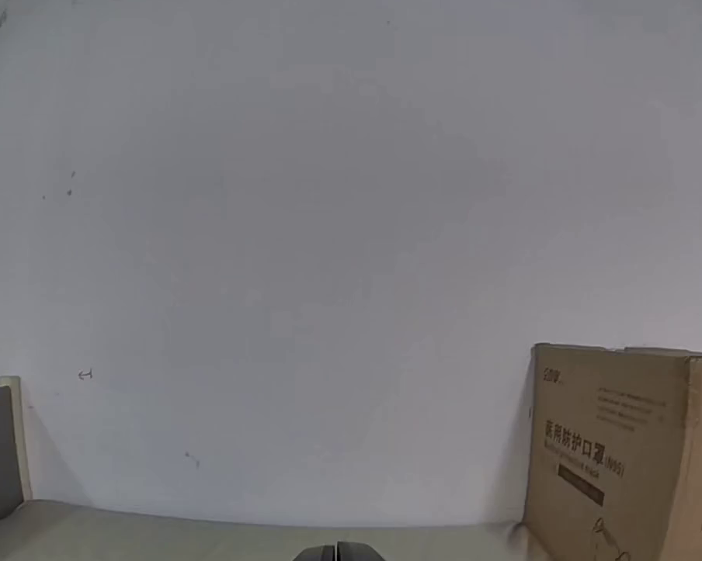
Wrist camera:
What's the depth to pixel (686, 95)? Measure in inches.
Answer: About 47.2 in.
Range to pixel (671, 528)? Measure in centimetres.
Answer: I'd say 47.8 cm.
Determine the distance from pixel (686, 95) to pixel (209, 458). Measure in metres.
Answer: My estimate is 1.947 m.
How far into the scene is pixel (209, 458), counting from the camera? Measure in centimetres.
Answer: About 107.4 cm from the camera.
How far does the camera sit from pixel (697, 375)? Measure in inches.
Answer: 19.9 in from the camera.
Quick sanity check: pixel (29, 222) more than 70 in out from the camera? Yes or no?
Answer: No.
